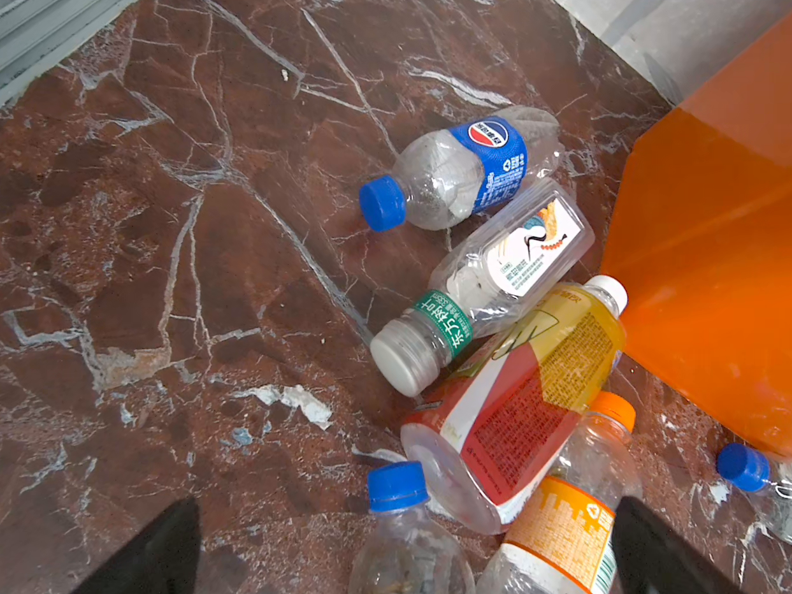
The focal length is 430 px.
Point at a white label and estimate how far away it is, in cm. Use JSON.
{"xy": [528, 252], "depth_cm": 26.4}
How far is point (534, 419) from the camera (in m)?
0.224
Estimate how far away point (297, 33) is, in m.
0.324
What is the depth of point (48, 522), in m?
0.192
